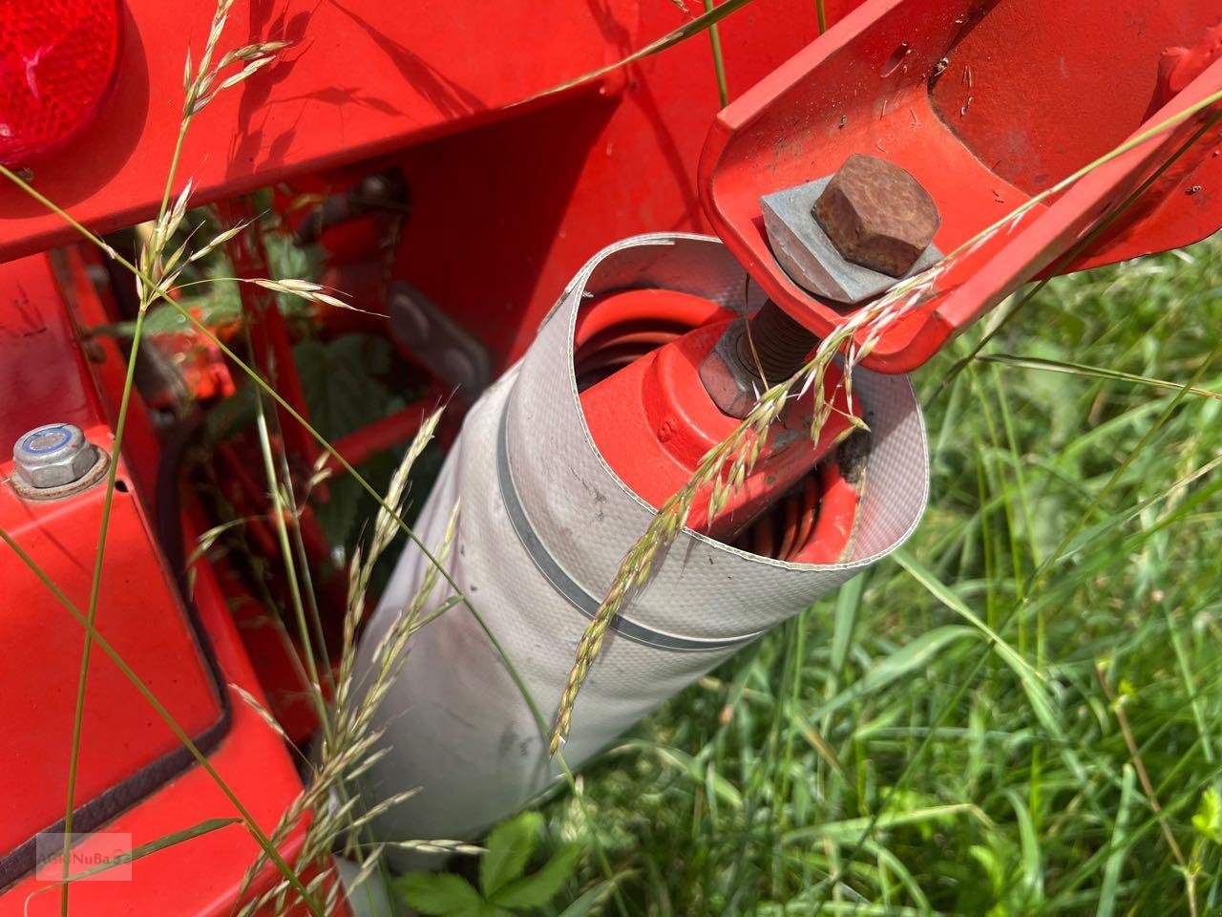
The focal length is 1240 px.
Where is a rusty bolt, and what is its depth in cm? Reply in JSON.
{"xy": [877, 215], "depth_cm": 34.0}
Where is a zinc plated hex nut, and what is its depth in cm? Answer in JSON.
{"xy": [55, 461], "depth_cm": 34.5}
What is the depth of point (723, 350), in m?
0.399
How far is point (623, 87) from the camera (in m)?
0.452
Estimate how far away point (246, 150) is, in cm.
35.3
